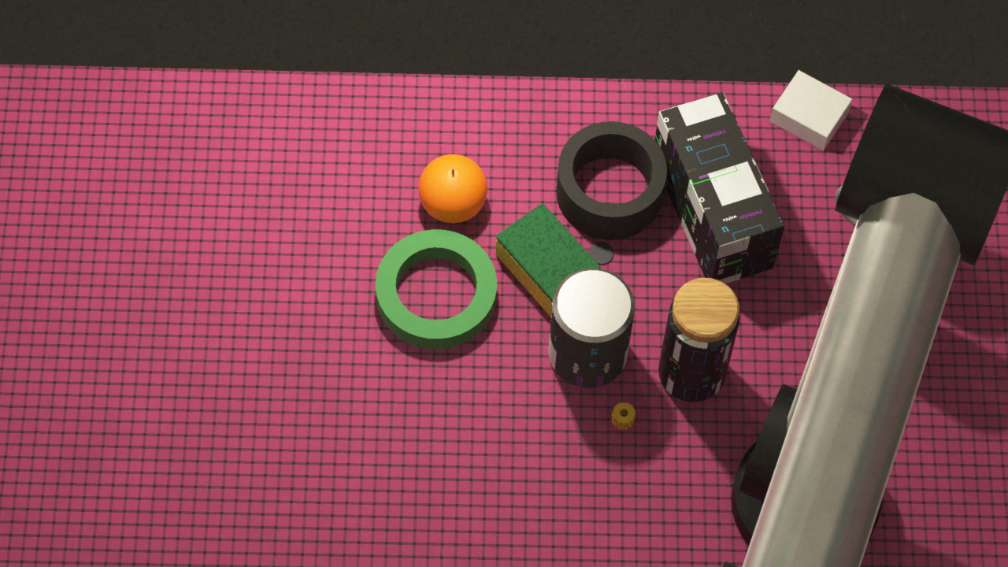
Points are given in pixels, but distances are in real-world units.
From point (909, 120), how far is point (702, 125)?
0.533 metres

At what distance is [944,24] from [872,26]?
0.325ft

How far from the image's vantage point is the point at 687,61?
3.261 meters

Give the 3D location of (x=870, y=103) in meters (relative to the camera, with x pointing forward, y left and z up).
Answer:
(2.399, -0.362, 0.178)

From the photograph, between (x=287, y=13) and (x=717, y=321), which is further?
(x=287, y=13)

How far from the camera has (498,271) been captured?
231.1 centimetres

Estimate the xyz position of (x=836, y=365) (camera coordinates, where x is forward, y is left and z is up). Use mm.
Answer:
(1729, -237, -58)

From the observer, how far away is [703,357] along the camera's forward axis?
216.0 cm

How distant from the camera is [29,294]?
2.291 metres

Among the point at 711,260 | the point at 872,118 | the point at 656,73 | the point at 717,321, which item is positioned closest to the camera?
the point at 872,118

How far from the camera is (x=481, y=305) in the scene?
226.8 cm

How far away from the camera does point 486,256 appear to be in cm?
229.1

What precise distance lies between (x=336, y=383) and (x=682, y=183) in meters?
0.374

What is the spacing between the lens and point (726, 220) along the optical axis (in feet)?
7.343

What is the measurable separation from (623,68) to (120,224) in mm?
1093

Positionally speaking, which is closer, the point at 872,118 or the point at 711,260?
the point at 872,118

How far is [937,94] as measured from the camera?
240.6 cm
